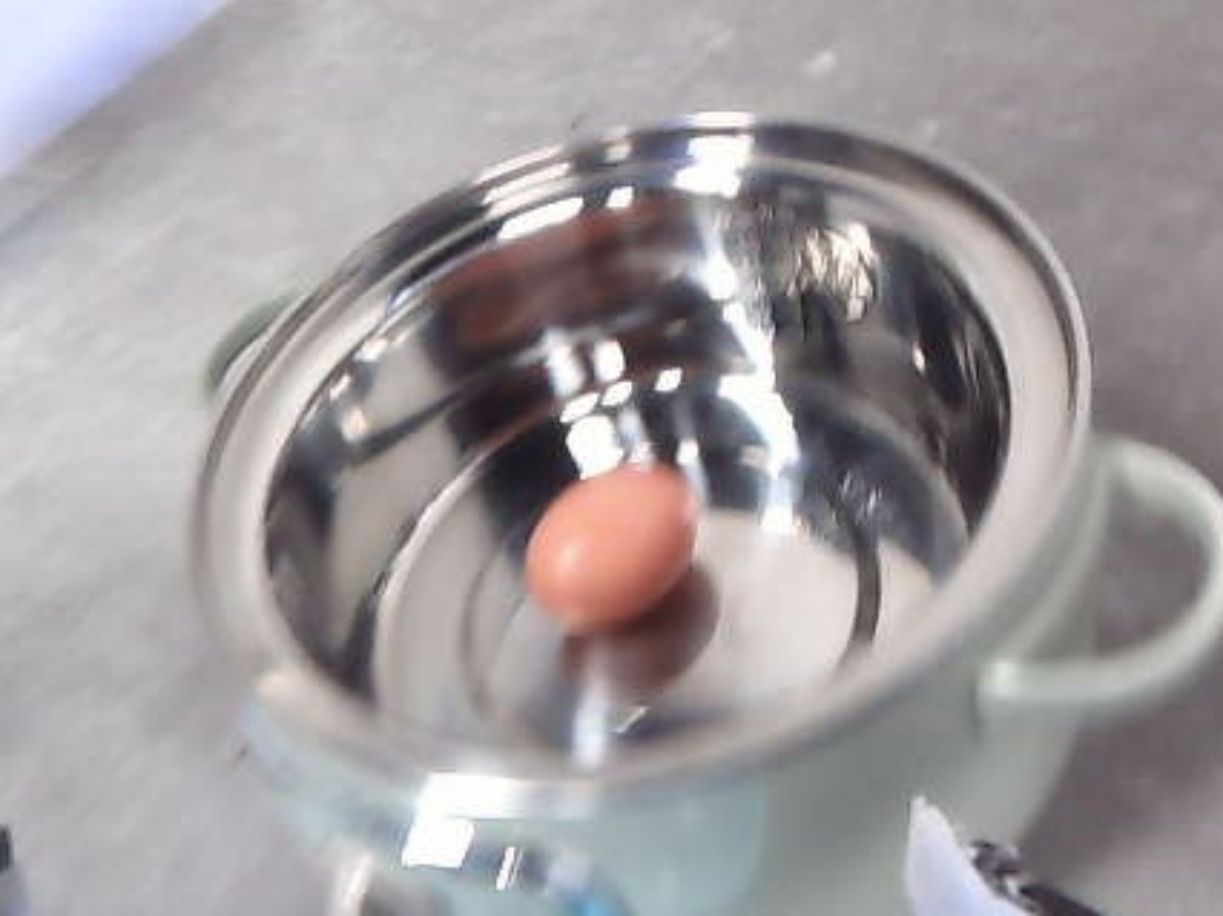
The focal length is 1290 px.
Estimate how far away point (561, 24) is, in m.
0.728
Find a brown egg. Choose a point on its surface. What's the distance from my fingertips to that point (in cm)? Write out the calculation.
Where the fingertips would meet: pixel (478, 863), depth ≈ 13.4 cm
Brown egg: pixel (612, 544), depth ≈ 37.9 cm
Forward = object depth − fingertip depth = 37.9 − 13.4 = 24.5 cm
Right of the fingertips ≈ 3.9 cm
Down from the fingertips ≈ -4.6 cm
Total distance = √(forward² + right² + down²) = √(24.5² + 3.9² + (-4.6)²) = 25.2 cm
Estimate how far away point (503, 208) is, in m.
0.398
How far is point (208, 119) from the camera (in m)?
0.785
